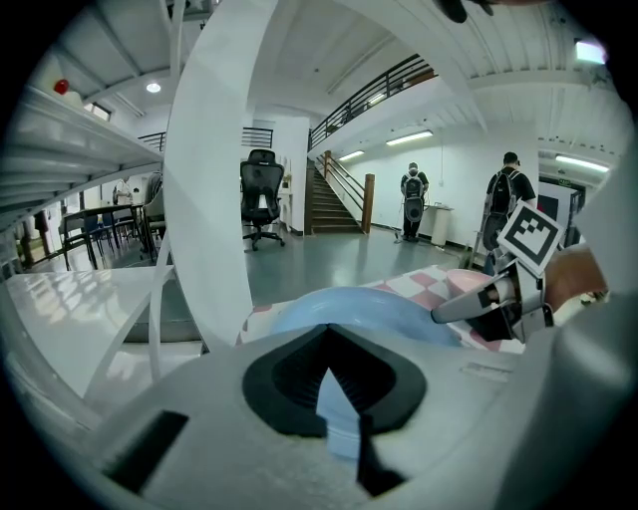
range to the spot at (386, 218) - 416 cm.
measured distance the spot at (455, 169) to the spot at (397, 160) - 161 cm.
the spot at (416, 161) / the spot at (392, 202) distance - 125 cm.
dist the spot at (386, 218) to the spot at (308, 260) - 343 cm.
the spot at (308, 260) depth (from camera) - 155 cm.
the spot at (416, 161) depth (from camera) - 301 cm.
